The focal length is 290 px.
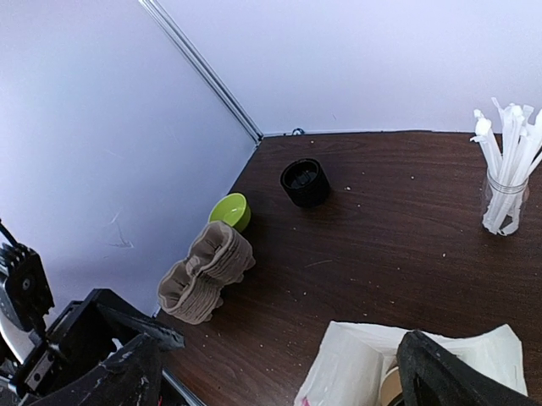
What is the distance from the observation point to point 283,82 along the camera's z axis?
0.70 meters

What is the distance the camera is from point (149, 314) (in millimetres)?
723

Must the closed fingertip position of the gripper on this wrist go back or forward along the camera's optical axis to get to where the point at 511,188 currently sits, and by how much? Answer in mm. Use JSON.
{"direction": "forward", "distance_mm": 189}

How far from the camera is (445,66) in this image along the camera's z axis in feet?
1.43

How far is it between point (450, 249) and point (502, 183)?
0.505 feet

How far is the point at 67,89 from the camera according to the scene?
0.51 m

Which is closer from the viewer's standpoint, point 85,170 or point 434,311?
point 434,311

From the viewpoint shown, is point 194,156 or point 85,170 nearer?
point 85,170

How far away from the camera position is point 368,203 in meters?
0.54

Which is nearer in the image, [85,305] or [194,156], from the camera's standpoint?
[85,305]

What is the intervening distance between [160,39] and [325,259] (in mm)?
697

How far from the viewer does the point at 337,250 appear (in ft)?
1.70

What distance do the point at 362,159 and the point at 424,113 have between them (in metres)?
0.18

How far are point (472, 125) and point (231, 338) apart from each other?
2.181 ft

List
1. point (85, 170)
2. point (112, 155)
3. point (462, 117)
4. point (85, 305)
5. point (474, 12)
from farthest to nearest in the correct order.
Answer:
1. point (112, 155)
2. point (85, 170)
3. point (462, 117)
4. point (474, 12)
5. point (85, 305)

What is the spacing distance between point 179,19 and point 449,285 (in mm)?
856

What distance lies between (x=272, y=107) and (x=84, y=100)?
1.681 ft

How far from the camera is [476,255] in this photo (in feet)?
1.21

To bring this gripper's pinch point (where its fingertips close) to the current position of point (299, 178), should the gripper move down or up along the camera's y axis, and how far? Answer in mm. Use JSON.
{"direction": "up", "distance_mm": 101}

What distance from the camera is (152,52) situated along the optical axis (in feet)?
2.13

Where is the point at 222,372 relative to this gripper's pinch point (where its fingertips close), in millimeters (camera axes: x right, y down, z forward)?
(-102, 274, 384)

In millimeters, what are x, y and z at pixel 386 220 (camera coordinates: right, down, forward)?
(205, 36, 500)

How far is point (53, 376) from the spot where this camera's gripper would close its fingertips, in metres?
0.18

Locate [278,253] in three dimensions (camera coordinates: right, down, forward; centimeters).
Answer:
(0.7, 10.9, 59.0)

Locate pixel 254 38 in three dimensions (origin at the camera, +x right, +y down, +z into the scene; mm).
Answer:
(-49, -388, 612)

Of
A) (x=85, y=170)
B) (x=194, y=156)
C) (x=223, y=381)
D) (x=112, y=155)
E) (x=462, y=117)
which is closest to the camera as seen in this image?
(x=223, y=381)

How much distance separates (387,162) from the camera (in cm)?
57.8
